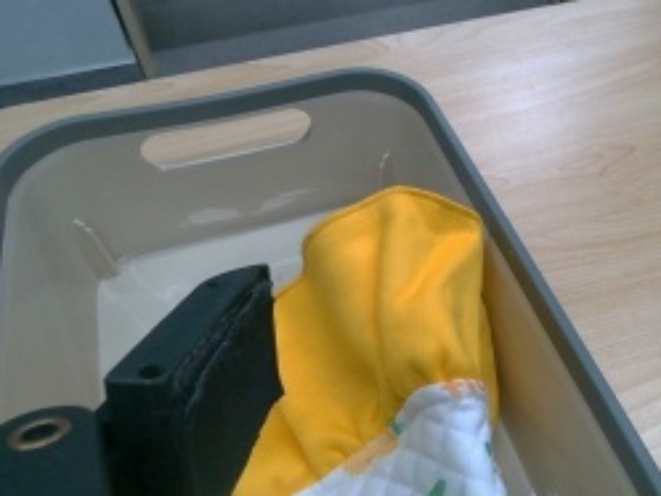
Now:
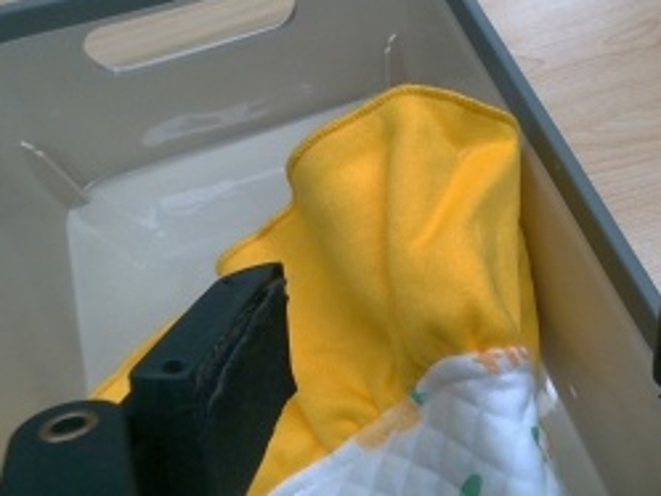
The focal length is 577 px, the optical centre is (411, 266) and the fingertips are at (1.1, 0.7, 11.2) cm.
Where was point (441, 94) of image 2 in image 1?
[424, 194]
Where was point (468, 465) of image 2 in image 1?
[435, 474]
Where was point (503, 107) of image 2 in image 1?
[470, 207]
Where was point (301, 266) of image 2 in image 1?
[303, 325]
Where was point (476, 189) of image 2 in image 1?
[448, 265]
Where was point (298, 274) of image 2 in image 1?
[299, 332]
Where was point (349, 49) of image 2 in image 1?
[350, 162]
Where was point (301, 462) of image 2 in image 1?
[294, 487]
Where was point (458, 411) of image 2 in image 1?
[428, 430]
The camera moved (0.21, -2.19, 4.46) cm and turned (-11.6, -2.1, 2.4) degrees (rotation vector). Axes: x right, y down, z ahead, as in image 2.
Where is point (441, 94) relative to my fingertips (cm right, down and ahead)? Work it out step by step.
Same point in image 1: (424, 194)
Lens distortion: small, but the point shifts too little to triangulate reliably
Depth by eye ≈ 15.8 cm
Right of the camera = (x - centre x) · depth / focal length = (441 - 411) · 15.8 / 577 = 0.8 cm
Down from the camera = (y - centre y) · depth / focal length = (94 - 266) · 15.8 / 577 = -4.7 cm
From the fingertips = (right, down, depth) - fingertips = (0.8, -4.7, 15.8) - (1.1, 0.7, 11.2) = (-0.3, -5.4, 4.6) cm
Between the fingers? no
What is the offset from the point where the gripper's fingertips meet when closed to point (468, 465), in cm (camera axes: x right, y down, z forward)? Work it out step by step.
Same point in image 1: (435, 474)
Lens distortion: small
Corrected for the turn = (435, 474) rotated by (11.6, 2.1, -2.4) degrees = (460, 348)
Shift in y = 348 - 465 = -117 px
Pixels from centre = 348 - 266 = 82 px
Depth = (focal length · move down - pixels from centre · move ahead) / shift = (577 · (-2.19) - 82 · 4.46) / (-117) = (-1263.63 - 365.72) / (-117) = -1629.35 / (-117) = 13.9 cm
Right of the camera = (x - centre x) · depth / focal length = (468 - 411) · 13.9 / 577 = 1.4 cm
Down from the camera = (y - centre y) · depth / focal length = (465 - 266) · 13.9 / 577 = 4.8 cm
From the fingertips = (right, down, depth) - fingertips = (1.4, 4.8, 13.9) - (1.1, 0.7, 11.2) = (0.3, 4.1, 2.7) cm
Between the fingers? no
